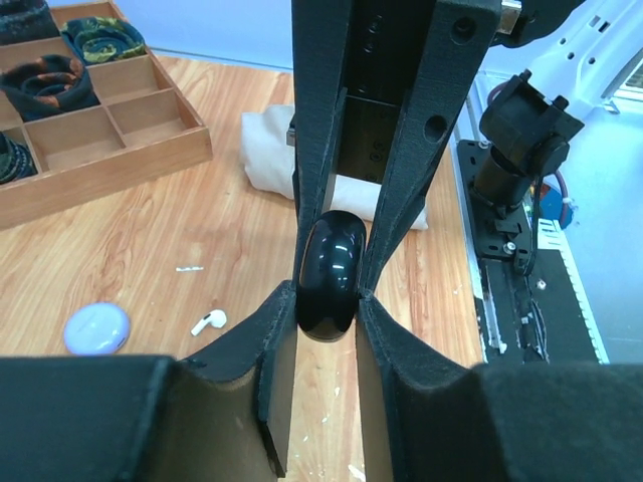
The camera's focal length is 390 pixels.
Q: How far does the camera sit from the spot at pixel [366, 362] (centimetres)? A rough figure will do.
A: 9 centimetres
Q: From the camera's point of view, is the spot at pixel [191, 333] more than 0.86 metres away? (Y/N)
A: N
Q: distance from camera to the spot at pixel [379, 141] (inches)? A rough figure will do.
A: 7 inches
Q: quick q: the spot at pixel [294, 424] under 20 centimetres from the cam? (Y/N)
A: N
